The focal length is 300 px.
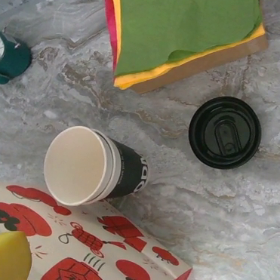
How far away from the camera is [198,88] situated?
0.415 meters

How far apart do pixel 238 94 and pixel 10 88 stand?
465mm

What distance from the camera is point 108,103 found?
49.3 cm

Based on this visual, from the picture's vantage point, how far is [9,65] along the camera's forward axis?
0.583 metres

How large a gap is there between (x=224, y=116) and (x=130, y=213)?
0.196 m

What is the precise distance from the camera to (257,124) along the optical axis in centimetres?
33.6

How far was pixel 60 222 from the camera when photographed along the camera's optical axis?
1.057ft

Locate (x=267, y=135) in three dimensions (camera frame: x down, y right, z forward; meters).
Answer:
(-0.006, 0.160, 0.356)

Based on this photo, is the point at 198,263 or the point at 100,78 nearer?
the point at 198,263

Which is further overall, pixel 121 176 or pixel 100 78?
pixel 100 78

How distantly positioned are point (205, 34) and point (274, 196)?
0.696 ft

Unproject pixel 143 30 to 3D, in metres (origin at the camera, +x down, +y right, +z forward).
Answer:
(-0.155, 0.005, 0.413)

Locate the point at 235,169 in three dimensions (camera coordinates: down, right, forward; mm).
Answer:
(38, 123, 370)

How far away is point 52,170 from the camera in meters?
0.358

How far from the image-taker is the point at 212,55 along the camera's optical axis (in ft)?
1.141

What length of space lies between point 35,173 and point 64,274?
341mm

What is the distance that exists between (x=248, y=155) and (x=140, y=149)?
0.170 m

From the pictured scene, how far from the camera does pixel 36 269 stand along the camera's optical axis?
22.7 cm

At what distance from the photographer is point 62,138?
35.6 cm

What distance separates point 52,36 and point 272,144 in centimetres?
46.1
